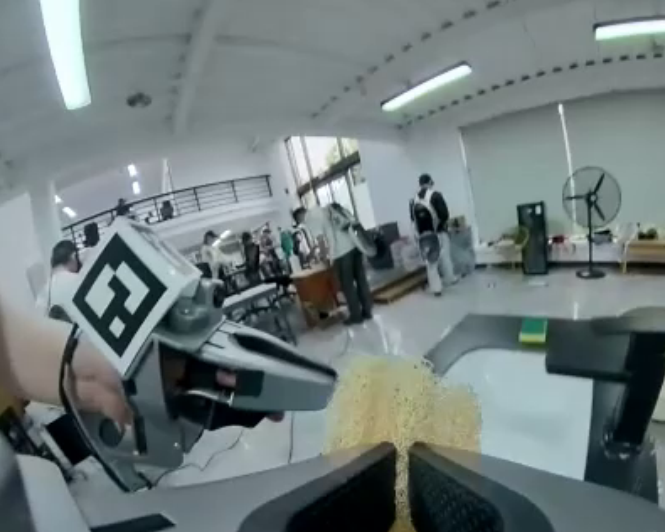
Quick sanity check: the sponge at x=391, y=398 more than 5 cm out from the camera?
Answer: Yes.
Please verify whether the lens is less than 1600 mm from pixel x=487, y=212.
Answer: No.
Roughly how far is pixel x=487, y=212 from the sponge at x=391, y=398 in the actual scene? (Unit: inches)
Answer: 179.3 in.
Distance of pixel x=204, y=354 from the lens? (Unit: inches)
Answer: 5.9 in.
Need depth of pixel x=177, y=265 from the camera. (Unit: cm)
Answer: 19.6 cm.
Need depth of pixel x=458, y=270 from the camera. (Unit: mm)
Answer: 3700 mm.
